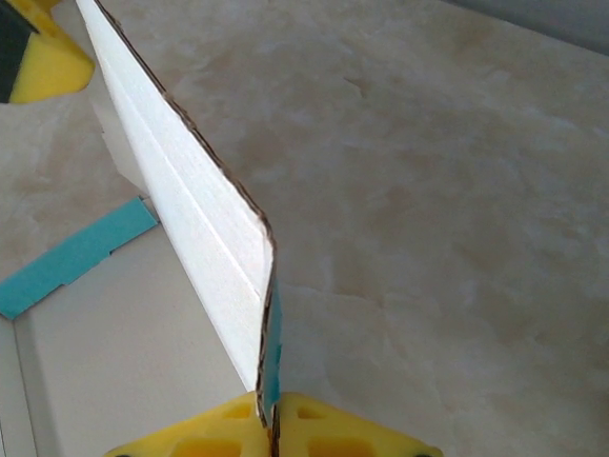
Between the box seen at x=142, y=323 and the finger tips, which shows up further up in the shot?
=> the box seen at x=142, y=323
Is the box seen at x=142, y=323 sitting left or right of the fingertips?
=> left
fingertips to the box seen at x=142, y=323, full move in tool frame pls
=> left: 8.8 cm, down: 8.9 cm, forward: 16.3 cm
